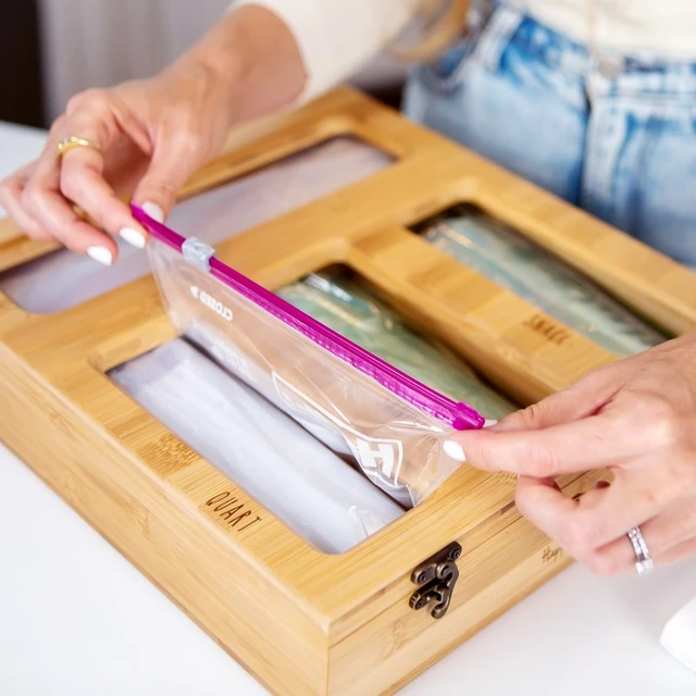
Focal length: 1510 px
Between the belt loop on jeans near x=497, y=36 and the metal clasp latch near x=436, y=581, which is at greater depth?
belt loop on jeans

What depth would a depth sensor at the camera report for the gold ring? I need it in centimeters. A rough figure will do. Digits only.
80

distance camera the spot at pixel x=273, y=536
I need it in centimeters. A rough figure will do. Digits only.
65

